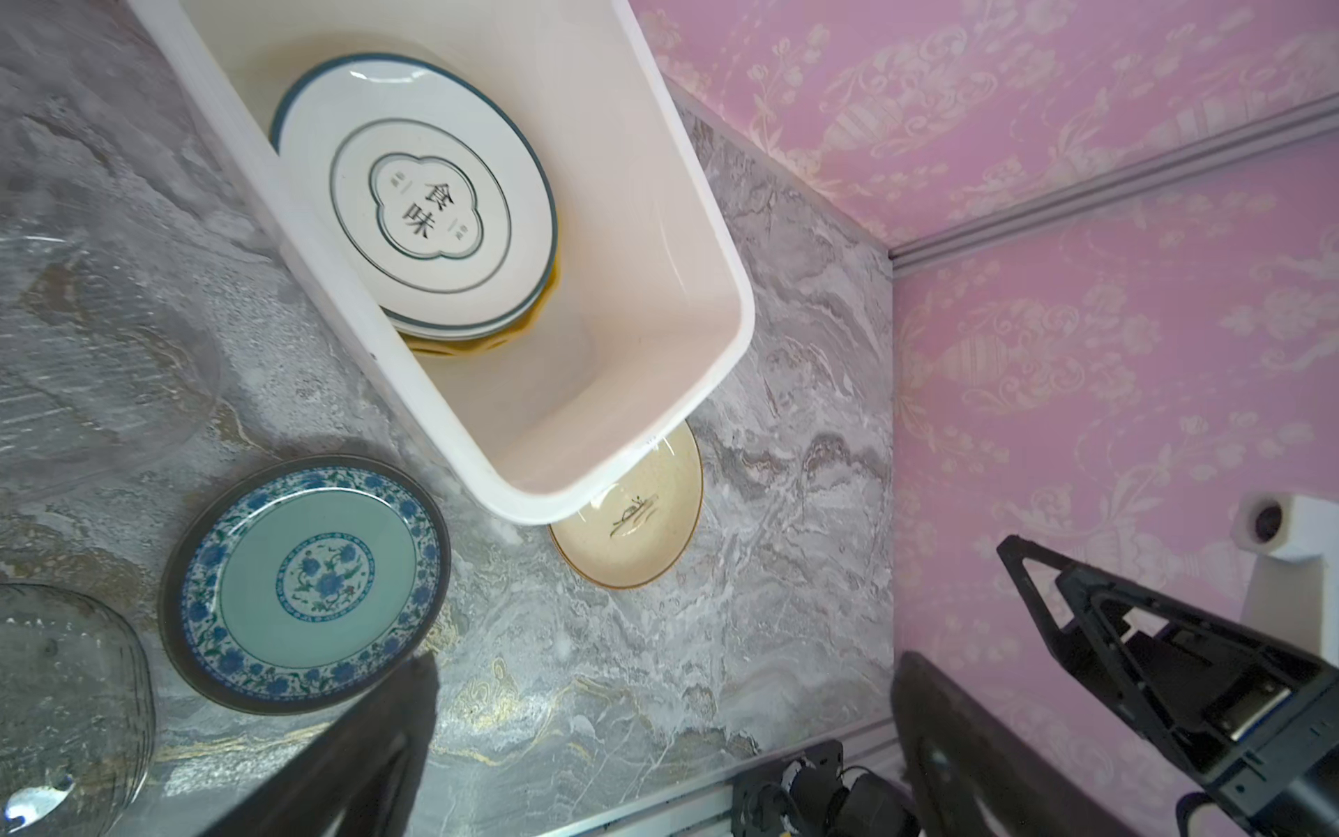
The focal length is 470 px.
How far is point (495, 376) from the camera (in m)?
0.397
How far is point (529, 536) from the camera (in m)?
0.408
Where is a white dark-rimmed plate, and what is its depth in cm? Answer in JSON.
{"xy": [411, 164], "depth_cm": 33.1}
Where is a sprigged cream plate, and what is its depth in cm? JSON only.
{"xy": [625, 538], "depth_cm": 46.0}
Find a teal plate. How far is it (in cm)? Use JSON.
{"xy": [309, 570], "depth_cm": 31.1}
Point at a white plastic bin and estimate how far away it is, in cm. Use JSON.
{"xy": [565, 62], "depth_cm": 33.0}
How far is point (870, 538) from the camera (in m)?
0.738
